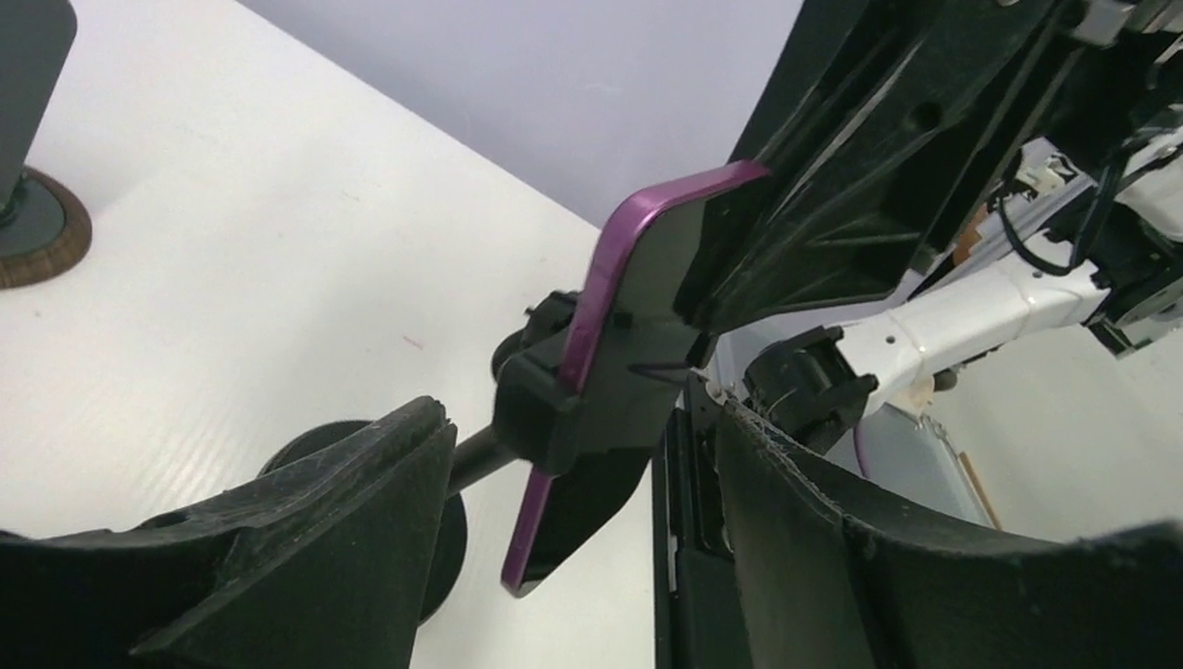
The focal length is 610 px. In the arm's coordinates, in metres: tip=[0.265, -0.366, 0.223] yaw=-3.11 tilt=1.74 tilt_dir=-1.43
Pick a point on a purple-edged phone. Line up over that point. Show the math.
Purple-edged phone: pixel (634, 342)
Where the gripper would land: (580, 408)
Gap right in the picture ≈ 0.003 m
Gap up in the picture ≈ 0.009 m
Picture right, in the arm's axes = (cos(yaw), sin(yaw)) = (cos(-3.11), sin(-3.11)) = (-1.000, -0.032)
Picture up, in the arm's axes = (-sin(yaw), cos(yaw)) = (0.032, -1.000)
Move = gap right · picture right + gap up · picture up = 0.003 · (-1.000, -0.032) + 0.009 · (0.032, -1.000) = (-0.003, -0.009) m
Target = tip + move = (0.265, -0.366) + (-0.003, -0.009) = (0.262, -0.375) m
Length of the move = √((-0.003)² + (-0.009)²) = 0.009 m
Lined up before the move (within 0.02 m)? 0.009 < 0.02, so yes
